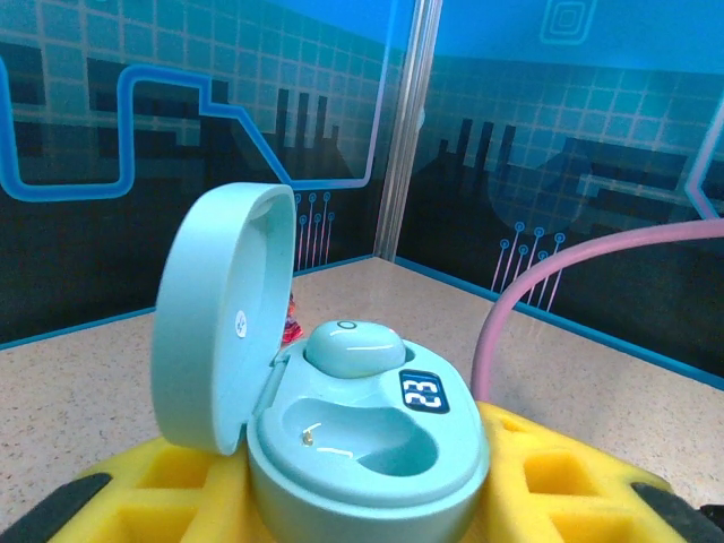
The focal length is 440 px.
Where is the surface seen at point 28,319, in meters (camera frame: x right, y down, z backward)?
(-0.374, 0.055, -0.489)

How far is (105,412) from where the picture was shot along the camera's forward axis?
0.384 meters

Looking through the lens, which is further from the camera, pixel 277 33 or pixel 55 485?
pixel 277 33

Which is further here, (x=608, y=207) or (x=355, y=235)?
(x=355, y=235)

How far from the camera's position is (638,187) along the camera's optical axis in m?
0.683

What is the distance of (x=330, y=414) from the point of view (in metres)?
0.075

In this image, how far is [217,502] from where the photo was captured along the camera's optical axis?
0.057 meters

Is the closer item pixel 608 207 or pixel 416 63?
pixel 608 207

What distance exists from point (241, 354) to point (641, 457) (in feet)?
1.631

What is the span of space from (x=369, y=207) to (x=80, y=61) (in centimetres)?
56.9

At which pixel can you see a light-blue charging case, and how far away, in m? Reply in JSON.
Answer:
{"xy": [373, 434], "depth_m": 0.073}

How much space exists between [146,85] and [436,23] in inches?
22.32

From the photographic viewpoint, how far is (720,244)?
2.079 feet

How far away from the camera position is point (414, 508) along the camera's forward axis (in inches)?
2.20

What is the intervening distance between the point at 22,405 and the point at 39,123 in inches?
10.85

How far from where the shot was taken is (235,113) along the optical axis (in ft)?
2.016

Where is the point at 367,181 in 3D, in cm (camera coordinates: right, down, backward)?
(1.0, -18.0, -88.9)

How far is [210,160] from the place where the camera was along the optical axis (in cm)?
60.6
